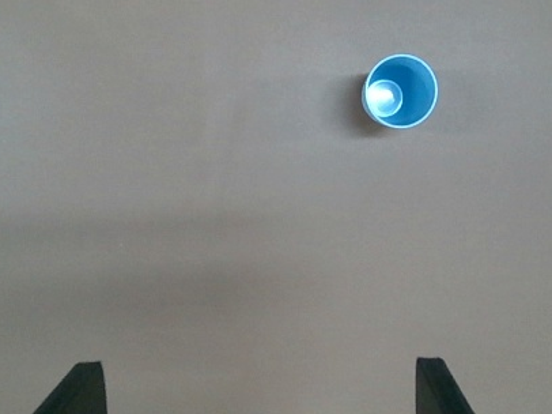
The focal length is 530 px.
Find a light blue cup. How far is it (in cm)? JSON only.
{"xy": [399, 91], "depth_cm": 66.2}
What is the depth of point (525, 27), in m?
0.665
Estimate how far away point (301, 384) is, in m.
0.698
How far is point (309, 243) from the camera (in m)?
0.685
